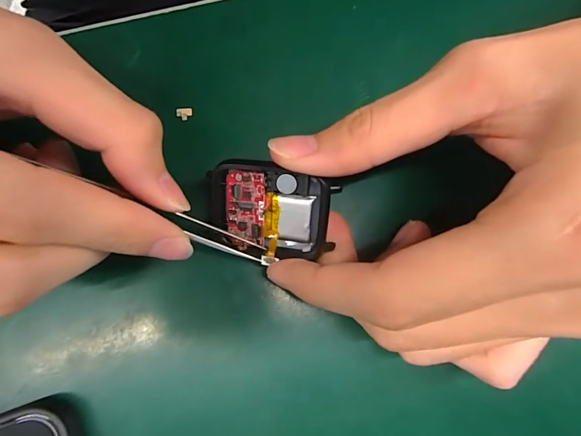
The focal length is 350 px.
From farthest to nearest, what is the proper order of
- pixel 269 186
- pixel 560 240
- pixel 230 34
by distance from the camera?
pixel 230 34
pixel 269 186
pixel 560 240

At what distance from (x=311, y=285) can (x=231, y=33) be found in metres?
0.122

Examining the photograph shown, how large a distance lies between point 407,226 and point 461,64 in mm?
57

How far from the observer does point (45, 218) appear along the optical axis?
82 millimetres

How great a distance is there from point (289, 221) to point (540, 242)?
0.075 meters

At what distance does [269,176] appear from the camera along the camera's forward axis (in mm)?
126

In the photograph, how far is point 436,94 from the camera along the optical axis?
0.107m

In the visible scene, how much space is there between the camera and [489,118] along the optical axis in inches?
4.16

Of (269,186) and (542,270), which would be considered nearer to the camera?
(542,270)

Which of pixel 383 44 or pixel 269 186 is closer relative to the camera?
pixel 269 186

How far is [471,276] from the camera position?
8.6 centimetres

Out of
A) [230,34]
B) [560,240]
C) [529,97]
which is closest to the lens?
[560,240]

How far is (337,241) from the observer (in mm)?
134

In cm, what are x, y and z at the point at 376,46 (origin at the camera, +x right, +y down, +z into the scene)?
(3.9, -7.9, 16.8)

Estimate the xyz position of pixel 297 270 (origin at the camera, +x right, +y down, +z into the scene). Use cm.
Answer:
(0.2, 1.8, 12.1)

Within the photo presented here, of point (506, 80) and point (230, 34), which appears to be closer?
point (506, 80)

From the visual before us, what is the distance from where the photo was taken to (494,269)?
8.4cm

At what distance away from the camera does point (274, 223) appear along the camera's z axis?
5.26 inches

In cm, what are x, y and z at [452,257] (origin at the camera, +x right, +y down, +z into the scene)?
(3.9, 1.0, 8.8)

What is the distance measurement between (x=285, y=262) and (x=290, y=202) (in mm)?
21

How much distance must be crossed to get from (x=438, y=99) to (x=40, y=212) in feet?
0.366

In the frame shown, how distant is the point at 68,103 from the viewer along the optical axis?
97 mm
